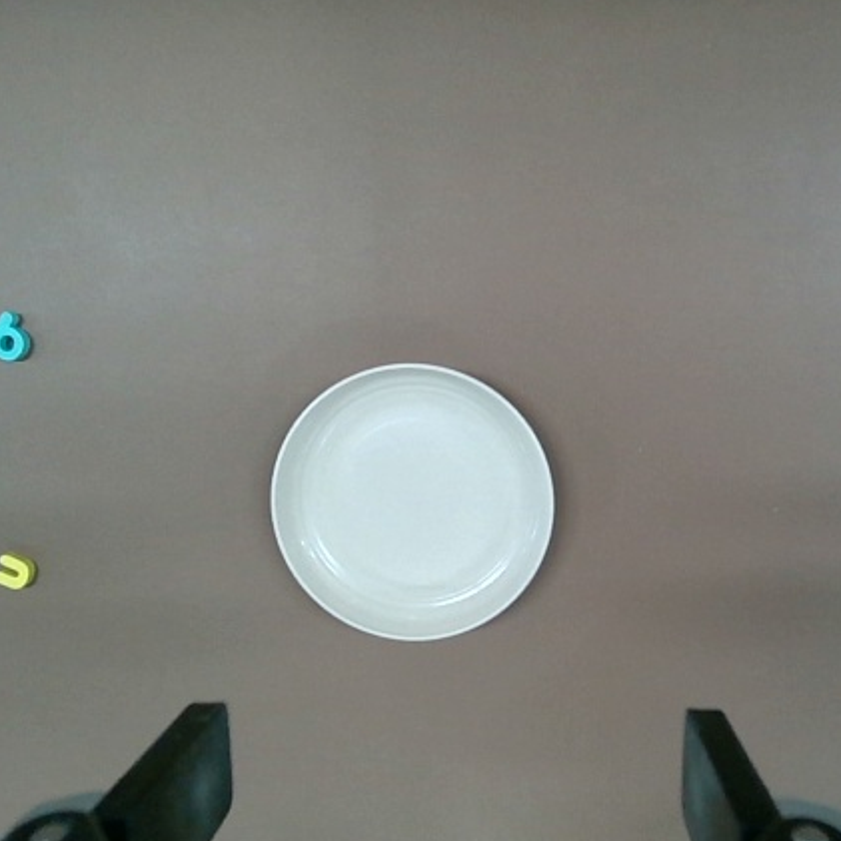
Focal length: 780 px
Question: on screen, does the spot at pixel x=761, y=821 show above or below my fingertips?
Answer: The spot at pixel x=761, y=821 appears below the fingertips in the image.

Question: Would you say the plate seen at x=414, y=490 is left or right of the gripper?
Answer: For the plate, it's left.

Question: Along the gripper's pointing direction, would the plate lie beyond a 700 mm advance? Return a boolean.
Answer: False

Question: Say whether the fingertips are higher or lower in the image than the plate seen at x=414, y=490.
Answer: The fingertips are lower in the image.

